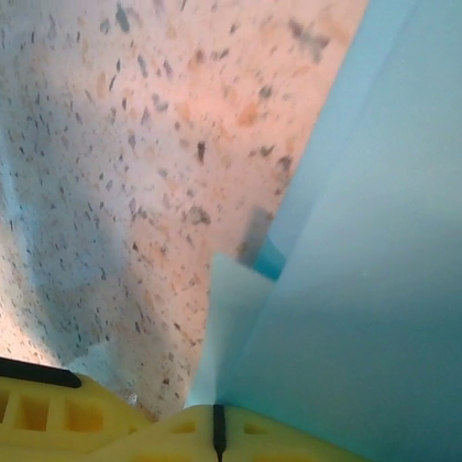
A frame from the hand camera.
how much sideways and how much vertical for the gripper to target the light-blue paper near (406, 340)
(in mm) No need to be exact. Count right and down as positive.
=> (24, -39)
